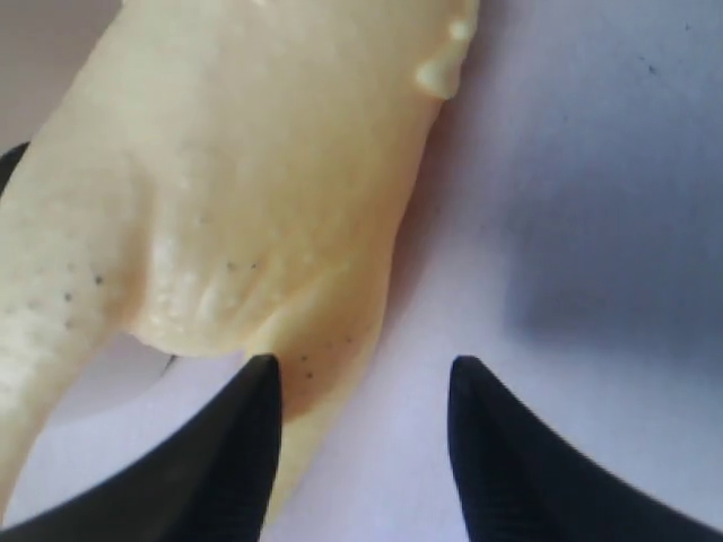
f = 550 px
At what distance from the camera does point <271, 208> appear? about 0.118 meters
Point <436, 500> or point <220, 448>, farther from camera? point <436, 500>
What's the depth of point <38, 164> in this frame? about 0.110 meters
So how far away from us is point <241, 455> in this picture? about 0.086 meters
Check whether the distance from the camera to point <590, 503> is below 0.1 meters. yep
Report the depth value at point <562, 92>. about 0.146 meters
